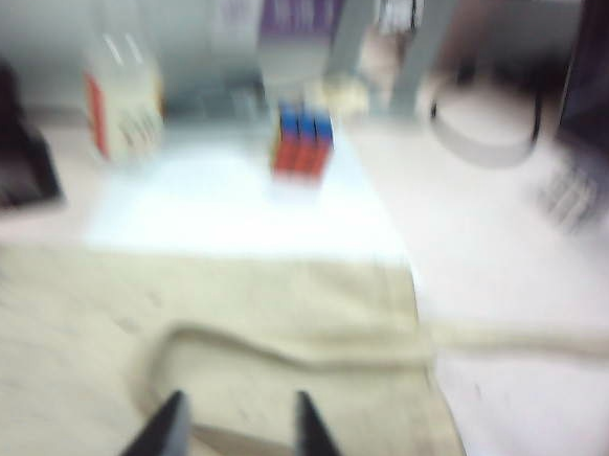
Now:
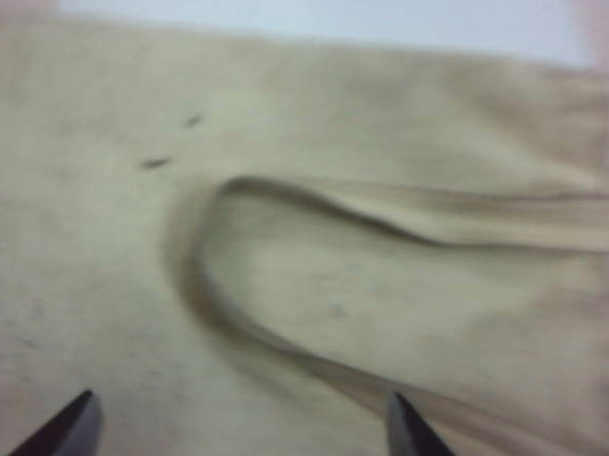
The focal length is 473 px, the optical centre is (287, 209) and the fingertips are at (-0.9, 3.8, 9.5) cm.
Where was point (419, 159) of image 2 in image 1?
[296, 314]
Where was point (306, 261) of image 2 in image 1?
[223, 381]
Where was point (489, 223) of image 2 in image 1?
[344, 350]
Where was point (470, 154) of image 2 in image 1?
[330, 311]
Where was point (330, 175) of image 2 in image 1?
[239, 326]
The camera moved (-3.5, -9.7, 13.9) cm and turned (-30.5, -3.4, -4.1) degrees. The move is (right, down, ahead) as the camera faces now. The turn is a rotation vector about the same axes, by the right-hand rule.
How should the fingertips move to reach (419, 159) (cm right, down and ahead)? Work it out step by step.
Same point in image 1: (296, 314)
Lens distortion: small
Without the rotation = (296, 314) rotated by (30.5, 3.4, 4.1) degrees = (327, 57)
Disparity in y = 57 - 159 = -102 px
Pixels from centre = 57 - 209 = -152 px
Depth = (focal length * move down - pixels from centre * move ahead) / disparity = (473 * (-9.7) - (-152) * 13.9) / (-102) = (-4588.1 - (-2112.8)) / (-102) = -2475.3 / (-102) = 24.3 cm
Right of the camera = (x - centre x) * depth / focal length = (419 - 287) * 24.3 / 473 = 6.8 cm
Down from the camera = (y - centre y) * depth / focal length = (159 - 209) * 24.3 / 473 = -2.6 cm
From the fingertips = (right, down, depth) - fingertips = (6.8, -2.6, 24.3) - (-0.9, 3.8, 9.5) = (7.7, -6.4, 14.8) cm
Between the fingers? no
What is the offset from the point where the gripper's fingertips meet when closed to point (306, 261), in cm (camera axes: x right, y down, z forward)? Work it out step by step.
Same point in image 1: (223, 381)
Lens distortion: small
Without the rotation = (223, 381) rotated by (30.5, 3.4, 4.1) degrees = (251, 117)
Disparity in y = 117 - 261 = -144 px
Pixels from centre = 117 - 209 = -92 px
Depth = (focal length * move down - pixels from centre * move ahead) / disparity = (473 * (-9.7) - (-92) * 13.9) / (-144) = (-4588.1 - (-1278.8)) / (-144) = -3309.3 / (-144) = 23.0 cm
Right of the camera = (x - centre x) * depth / focal length = (306 - 287) * 23.0 / 473 = 0.9 cm
Down from the camera = (y - centre y) * depth / focal length = (261 - 209) * 23.0 / 473 = 2.5 cm
From the fingertips = (right, down, depth) - fingertips = (0.9, 2.5, 23.0) - (-0.9, 3.8, 9.5) = (1.8, -1.3, 13.5) cm
Between the fingers? no
